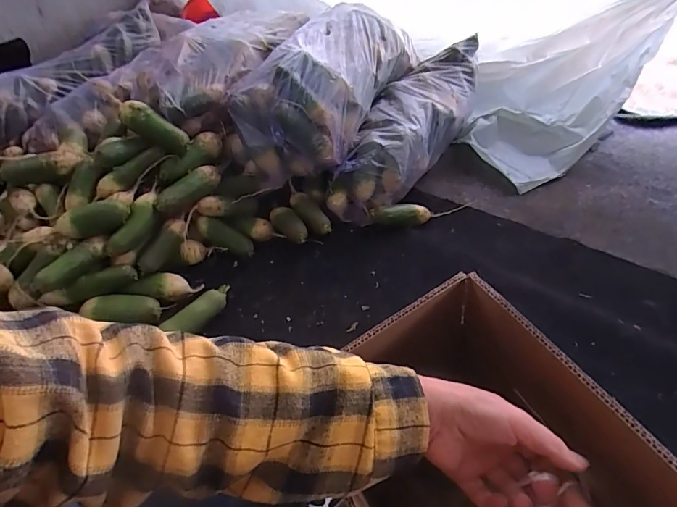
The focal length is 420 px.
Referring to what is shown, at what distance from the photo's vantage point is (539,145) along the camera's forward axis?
1.287m

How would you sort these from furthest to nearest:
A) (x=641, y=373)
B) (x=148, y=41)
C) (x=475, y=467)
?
(x=148, y=41) > (x=641, y=373) > (x=475, y=467)

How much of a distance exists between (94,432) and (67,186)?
1.009 meters

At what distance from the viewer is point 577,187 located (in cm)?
123.7

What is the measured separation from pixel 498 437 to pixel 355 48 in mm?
1056

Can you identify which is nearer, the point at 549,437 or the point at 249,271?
the point at 549,437

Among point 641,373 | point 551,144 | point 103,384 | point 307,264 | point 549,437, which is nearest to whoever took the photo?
point 103,384

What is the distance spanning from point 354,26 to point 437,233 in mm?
601

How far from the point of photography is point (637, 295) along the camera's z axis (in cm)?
95.4

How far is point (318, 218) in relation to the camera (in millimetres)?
1081

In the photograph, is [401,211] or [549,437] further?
[401,211]

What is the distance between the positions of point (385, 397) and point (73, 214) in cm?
92.9

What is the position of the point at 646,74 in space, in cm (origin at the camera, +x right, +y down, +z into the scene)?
(129.4, -75.4, 177.9)

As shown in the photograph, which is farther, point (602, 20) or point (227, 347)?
point (602, 20)

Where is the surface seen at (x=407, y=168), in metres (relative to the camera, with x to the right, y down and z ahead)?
(0.176, -0.217, 1.078)

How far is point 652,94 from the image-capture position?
1.727 metres

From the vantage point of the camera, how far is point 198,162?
105.3 centimetres

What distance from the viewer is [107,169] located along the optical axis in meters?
1.025

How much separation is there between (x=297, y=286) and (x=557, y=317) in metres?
0.579

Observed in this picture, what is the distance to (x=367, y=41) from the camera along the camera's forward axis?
3.809 ft

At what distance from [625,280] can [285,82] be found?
0.913 meters

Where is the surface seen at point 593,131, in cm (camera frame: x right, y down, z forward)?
(77.4, -37.1, 128.5)

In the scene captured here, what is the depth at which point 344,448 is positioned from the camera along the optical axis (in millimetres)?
278
